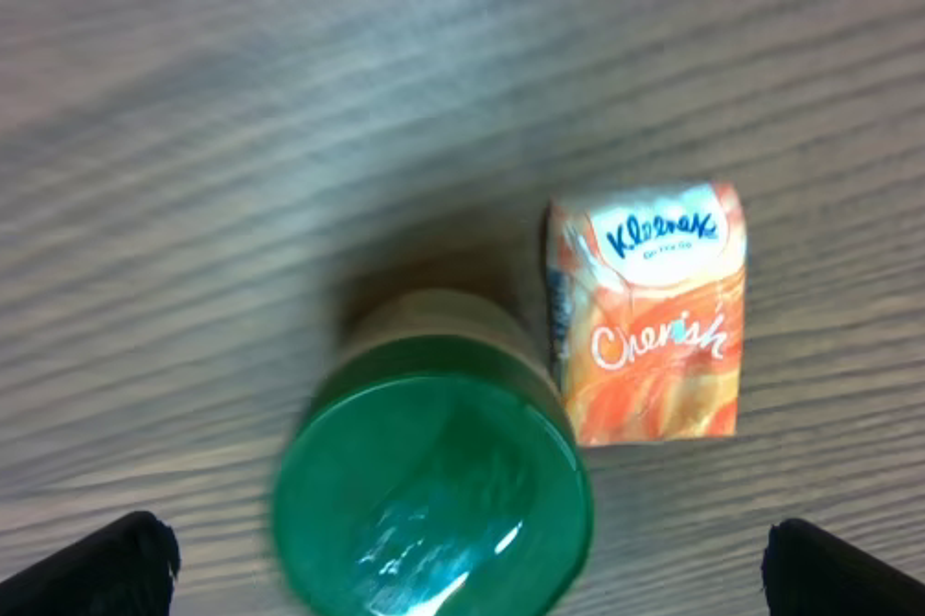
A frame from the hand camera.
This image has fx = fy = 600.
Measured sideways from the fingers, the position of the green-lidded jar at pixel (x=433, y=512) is 0.9 centimetres to the left.
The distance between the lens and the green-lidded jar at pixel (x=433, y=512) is 11.6 centimetres.
